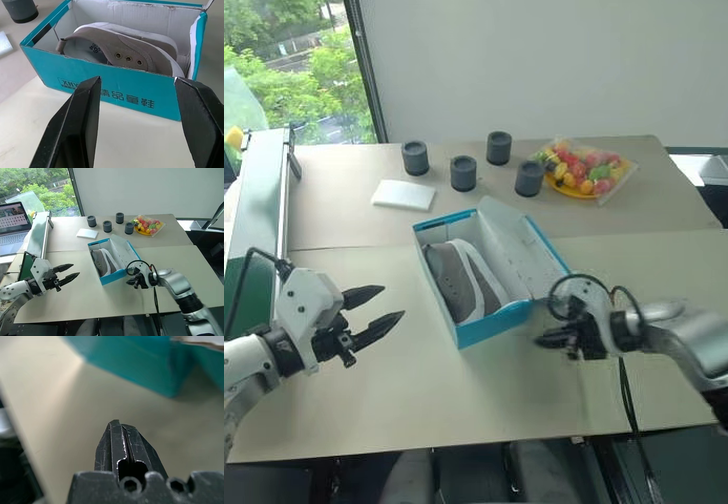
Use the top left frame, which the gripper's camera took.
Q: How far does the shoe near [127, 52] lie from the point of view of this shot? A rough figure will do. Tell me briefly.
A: Around 0.22 m.
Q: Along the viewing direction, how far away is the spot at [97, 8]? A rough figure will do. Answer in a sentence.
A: Its depth is about 0.29 m.
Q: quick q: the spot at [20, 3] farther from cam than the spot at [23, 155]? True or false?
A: True
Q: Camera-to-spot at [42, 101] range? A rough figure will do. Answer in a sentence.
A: It's 0.30 m away.
